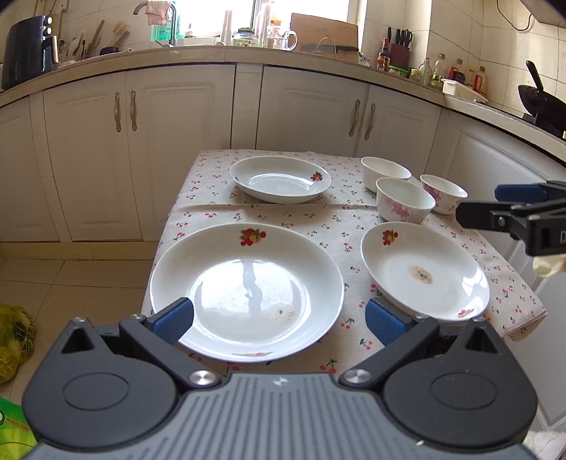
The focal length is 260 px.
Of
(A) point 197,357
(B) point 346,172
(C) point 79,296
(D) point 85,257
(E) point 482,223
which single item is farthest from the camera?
(D) point 85,257

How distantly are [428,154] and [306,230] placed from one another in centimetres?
94.8

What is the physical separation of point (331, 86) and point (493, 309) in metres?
0.817

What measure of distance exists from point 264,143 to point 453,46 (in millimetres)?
1190

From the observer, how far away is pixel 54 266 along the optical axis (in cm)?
91.4

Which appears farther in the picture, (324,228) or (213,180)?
(213,180)

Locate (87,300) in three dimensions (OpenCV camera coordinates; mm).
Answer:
(-772, 248, 824)

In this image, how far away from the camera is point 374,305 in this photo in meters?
0.123

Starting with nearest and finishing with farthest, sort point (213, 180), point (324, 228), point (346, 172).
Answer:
1. point (324, 228)
2. point (213, 180)
3. point (346, 172)

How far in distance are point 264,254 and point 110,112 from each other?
81.0 cm

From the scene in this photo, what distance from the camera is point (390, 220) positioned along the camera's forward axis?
0.399 m

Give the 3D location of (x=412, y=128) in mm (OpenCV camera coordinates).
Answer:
(536, -447, 912)

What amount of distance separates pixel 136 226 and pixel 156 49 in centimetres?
68.2

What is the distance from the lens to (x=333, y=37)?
39.39 inches

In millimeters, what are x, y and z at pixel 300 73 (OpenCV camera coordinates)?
(65, -539, 745)

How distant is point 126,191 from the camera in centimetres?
86.7

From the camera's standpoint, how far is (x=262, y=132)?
0.850 metres

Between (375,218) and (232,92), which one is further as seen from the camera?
(232,92)

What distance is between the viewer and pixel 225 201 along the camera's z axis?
1.382ft

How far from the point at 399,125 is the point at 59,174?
4.480ft

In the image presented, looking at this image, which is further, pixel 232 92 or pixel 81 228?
pixel 81 228

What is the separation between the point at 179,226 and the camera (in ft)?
1.142

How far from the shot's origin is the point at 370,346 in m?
0.218
